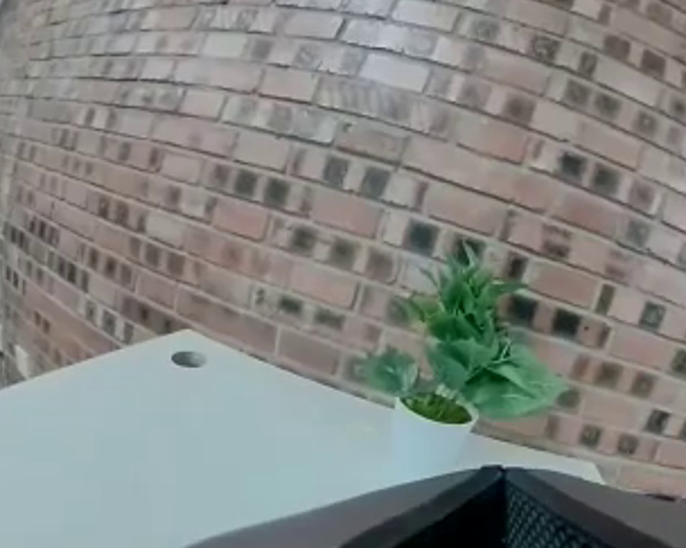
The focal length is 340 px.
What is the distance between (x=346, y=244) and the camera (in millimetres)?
569

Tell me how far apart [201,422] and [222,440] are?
4.2cm

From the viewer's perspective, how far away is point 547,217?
44.8 cm

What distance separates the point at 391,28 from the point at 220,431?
0.65m

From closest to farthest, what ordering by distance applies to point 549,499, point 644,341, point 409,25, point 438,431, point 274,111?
point 549,499 < point 438,431 < point 644,341 < point 409,25 < point 274,111

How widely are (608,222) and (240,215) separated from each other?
2.028 ft

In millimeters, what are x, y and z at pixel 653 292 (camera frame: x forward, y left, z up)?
(381, -475, -19)

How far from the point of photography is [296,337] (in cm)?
61.2

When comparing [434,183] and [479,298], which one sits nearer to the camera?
[479,298]

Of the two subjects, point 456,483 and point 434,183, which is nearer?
point 456,483

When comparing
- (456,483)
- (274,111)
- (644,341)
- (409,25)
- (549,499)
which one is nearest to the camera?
(549,499)

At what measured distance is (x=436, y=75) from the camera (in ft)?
1.66

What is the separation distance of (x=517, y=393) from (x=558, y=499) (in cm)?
31.4

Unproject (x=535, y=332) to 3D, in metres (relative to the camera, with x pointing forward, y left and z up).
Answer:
(0.460, -0.291, -0.090)

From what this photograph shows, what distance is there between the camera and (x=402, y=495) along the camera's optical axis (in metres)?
0.09

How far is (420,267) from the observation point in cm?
52.5

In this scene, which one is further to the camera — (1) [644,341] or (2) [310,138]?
(2) [310,138]

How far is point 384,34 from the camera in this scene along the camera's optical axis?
53.6 centimetres

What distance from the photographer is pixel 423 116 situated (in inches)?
20.30

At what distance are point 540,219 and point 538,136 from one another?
134 mm

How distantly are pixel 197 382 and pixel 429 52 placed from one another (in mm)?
618

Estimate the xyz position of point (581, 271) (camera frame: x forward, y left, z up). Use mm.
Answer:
(429, -353, 10)

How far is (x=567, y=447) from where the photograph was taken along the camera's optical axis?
44.4cm
